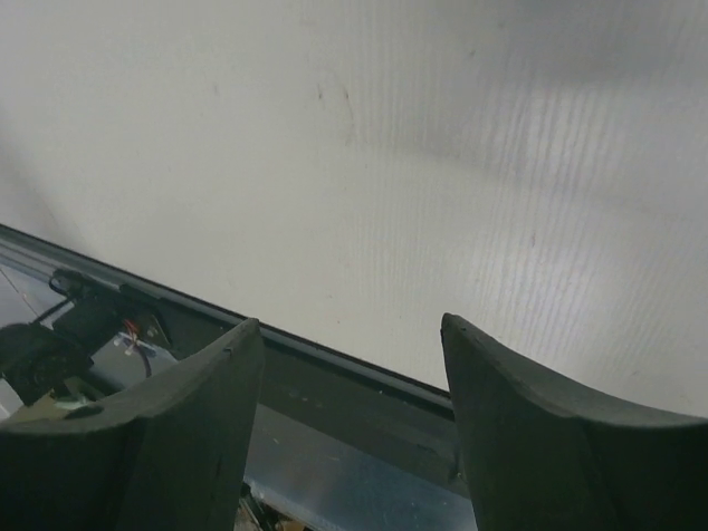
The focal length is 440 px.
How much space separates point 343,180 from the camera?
27.3cm

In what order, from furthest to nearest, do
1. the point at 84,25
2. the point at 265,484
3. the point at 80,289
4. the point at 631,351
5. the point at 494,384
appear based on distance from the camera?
the point at 265,484, the point at 80,289, the point at 84,25, the point at 631,351, the point at 494,384

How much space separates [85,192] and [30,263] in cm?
28.9

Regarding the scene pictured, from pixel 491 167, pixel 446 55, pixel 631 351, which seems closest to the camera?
pixel 446 55

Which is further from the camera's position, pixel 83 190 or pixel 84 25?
pixel 83 190

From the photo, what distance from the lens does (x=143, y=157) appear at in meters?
0.353

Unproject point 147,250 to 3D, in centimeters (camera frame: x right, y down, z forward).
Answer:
(-21.1, -1.6, 44.4)

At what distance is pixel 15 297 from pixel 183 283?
51.4cm

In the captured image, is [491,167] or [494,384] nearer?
[494,384]

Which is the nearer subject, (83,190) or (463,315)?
(463,315)

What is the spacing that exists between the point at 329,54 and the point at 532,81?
102mm

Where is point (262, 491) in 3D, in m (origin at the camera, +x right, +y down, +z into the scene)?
(-0.167, 0.414, 0.790)

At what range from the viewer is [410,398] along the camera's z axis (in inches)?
15.34

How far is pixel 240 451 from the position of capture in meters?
0.118

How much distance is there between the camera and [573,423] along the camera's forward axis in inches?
2.41

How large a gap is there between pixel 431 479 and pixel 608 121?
0.395 meters

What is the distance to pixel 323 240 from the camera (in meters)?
0.316

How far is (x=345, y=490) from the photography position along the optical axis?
1.948 ft

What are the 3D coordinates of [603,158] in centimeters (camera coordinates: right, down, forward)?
(11.3, -4.9, 19.7)

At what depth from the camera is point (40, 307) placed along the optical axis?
727 mm

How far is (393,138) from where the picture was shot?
240mm

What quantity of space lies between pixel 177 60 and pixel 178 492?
27.5 centimetres

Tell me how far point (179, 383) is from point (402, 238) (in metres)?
0.207
